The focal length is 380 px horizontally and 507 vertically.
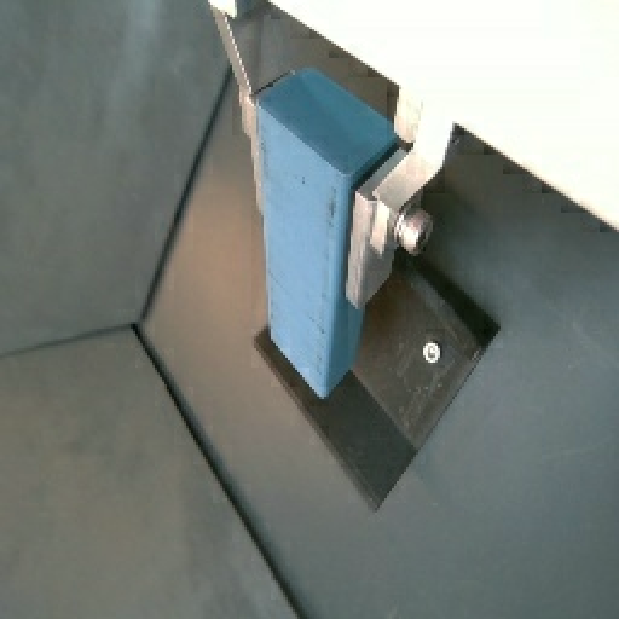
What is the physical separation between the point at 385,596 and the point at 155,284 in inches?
11.79

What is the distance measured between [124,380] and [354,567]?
10.13 inches

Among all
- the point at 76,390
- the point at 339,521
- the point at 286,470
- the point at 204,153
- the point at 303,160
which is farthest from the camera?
the point at 76,390

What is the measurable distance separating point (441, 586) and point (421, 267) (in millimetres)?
156

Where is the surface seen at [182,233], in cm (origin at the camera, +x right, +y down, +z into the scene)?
(-11.6, -5.5, 36.4)

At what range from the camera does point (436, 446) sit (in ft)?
0.794

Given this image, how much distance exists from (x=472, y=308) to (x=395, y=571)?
14.8 centimetres

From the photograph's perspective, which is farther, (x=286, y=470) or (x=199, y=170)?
(x=199, y=170)

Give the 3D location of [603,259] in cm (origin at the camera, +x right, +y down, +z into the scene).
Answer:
(15.5, -1.9, 19.2)

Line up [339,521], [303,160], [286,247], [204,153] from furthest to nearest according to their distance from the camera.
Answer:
[204,153]
[339,521]
[286,247]
[303,160]

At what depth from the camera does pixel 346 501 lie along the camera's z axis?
0.915ft

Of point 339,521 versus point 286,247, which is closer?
point 286,247

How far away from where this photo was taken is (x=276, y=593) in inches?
11.87

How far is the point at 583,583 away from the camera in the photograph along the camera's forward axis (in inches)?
7.97

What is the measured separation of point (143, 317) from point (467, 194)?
0.328 m

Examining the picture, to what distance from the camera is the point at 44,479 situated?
343 millimetres

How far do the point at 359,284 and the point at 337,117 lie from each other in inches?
1.69

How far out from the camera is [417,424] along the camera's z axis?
9.51 inches

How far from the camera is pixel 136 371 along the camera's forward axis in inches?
15.16

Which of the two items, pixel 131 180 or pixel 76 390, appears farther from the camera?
pixel 76 390

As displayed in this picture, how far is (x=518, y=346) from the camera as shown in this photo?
0.215 metres

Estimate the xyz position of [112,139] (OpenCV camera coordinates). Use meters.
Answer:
(-0.168, -0.113, 0.330)

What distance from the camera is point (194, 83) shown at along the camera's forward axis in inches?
12.60
